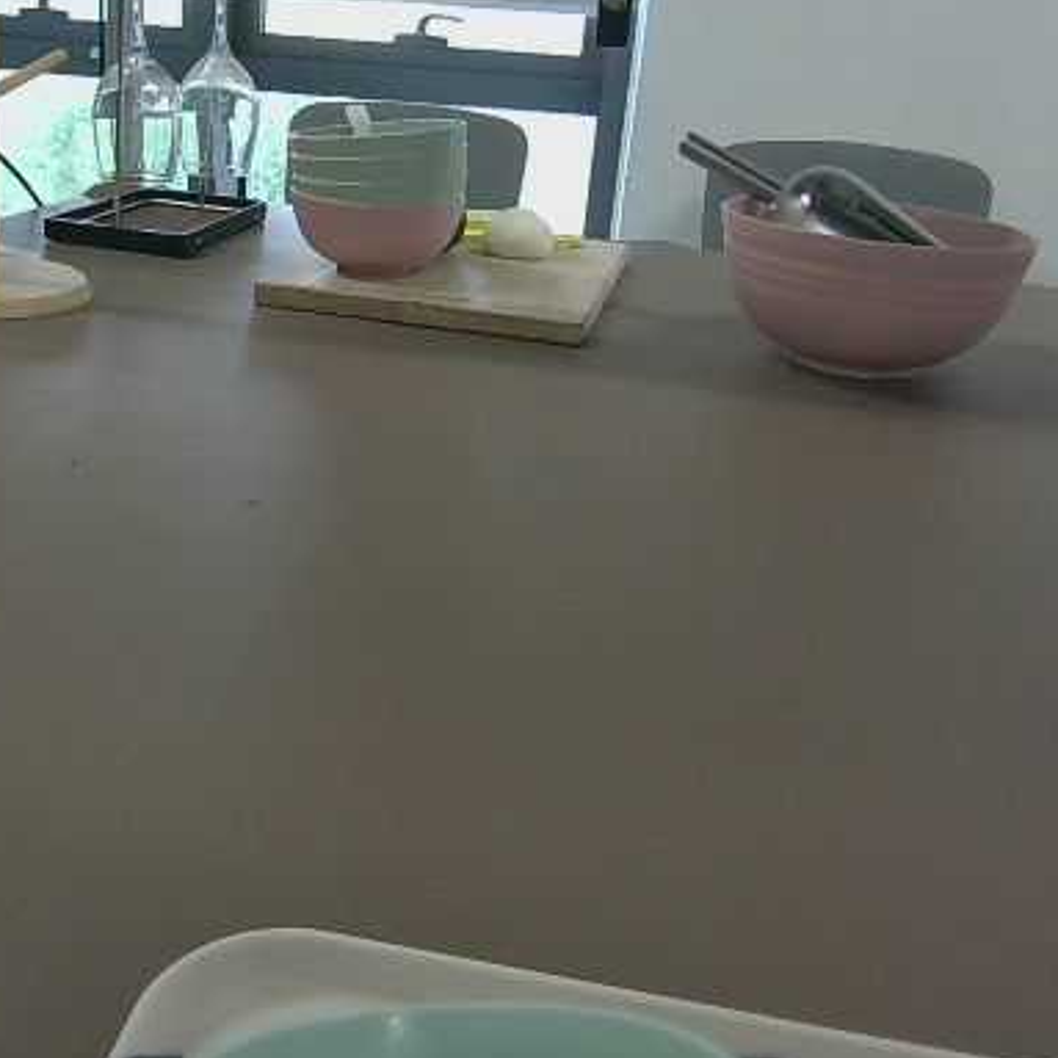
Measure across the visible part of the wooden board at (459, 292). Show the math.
True size: about 26.0 cm
Edges: (255, 292), (609, 292)
Size in the image = 609 - 255 = 354 px
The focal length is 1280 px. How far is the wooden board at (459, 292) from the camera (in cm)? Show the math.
Depth = focal length * true size / size in the image = 1280 * 26.0 / 354 = 94.0 cm
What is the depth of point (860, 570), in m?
0.540
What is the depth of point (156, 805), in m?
0.357
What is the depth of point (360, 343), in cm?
83.3
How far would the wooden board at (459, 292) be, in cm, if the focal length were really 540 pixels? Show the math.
Depth = focal length * true size / size in the image = 540 * 26.0 / 354 = 39.7 cm
